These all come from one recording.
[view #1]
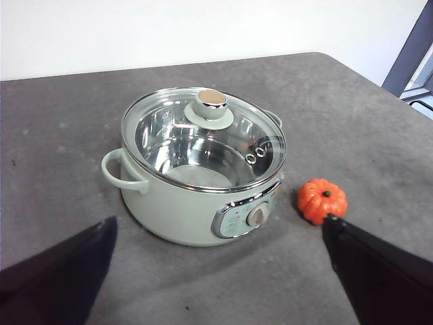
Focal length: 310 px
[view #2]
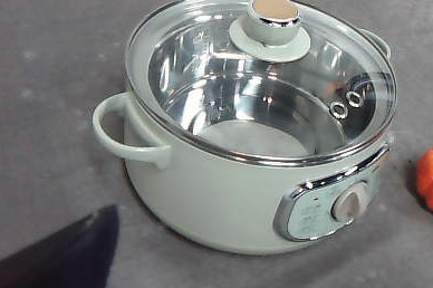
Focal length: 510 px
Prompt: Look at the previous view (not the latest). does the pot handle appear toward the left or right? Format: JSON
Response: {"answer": "left"}

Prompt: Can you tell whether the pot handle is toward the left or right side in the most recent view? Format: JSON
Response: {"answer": "left"}

